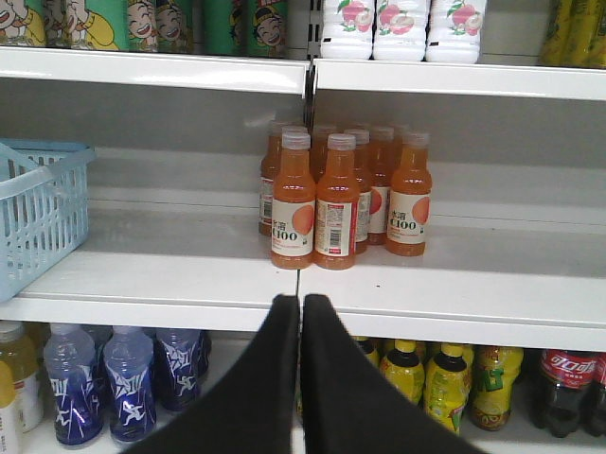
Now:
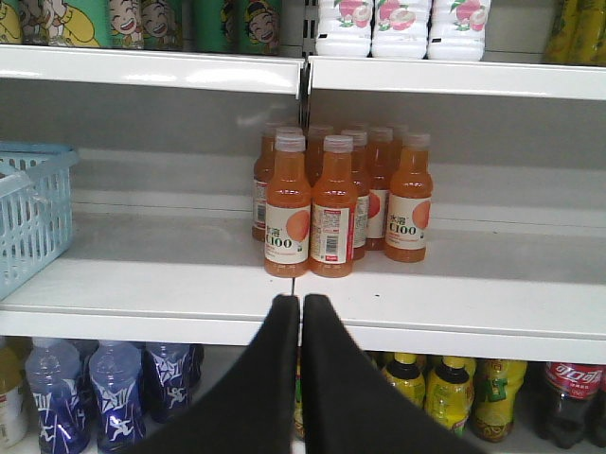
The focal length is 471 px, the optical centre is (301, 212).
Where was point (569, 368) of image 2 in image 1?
[564, 358]
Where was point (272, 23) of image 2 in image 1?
[278, 27]
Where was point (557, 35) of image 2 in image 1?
[551, 39]
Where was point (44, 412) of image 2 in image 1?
[61, 397]
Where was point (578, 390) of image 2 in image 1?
[572, 380]
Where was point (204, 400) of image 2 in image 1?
on the gripper
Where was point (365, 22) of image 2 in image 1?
[366, 26]
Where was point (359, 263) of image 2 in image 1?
[361, 256]
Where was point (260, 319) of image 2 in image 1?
[266, 308]
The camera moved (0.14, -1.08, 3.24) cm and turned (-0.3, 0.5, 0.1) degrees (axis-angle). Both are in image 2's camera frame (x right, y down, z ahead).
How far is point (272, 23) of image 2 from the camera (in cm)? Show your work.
Same point in image 1: (278, 27)
Lens distortion: small
With the camera's turn undone = (278, 27) rotated by (0.3, -0.5, -0.1) degrees = (274, 24)
Disparity in x = 274 - 272 = 2 px, too small to triangulate
Depth by eye ~ 71.1 cm
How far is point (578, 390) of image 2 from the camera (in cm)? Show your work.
Same point in image 1: (572, 380)
Lens distortion: small
With the camera's turn undone = (572, 380) rotated by (0.3, -0.5, -0.1) degrees = (566, 376)
Disparity in y = 376 - 390 = -14 px
Pixels from centre = 376 - 212 = 164 px
Depth = (focal length * move down - pixels from centre * move ahead) / disparity = (471 * (-1.08) - 164 * 3.24) / (-14) = (-508.68 - 531.36) / (-14) = -1040.04 / (-14) = 74.3 cm
